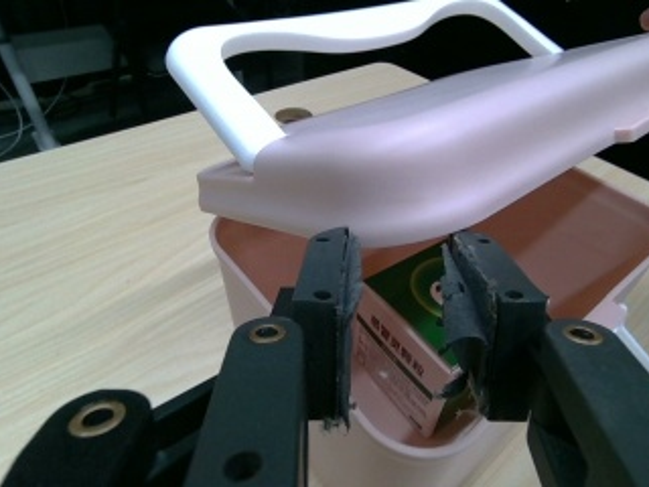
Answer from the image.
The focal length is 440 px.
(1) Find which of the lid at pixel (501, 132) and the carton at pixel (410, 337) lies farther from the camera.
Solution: The carton.
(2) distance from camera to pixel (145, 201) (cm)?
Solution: Approximately 44.5 centimetres.
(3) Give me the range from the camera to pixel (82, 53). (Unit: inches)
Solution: Approximately 59.2 inches.
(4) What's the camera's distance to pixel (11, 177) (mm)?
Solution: Approximately 472 millimetres.
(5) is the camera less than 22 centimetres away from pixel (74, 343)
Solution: Nope.
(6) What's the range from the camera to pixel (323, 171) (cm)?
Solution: Approximately 12.3 centimetres.
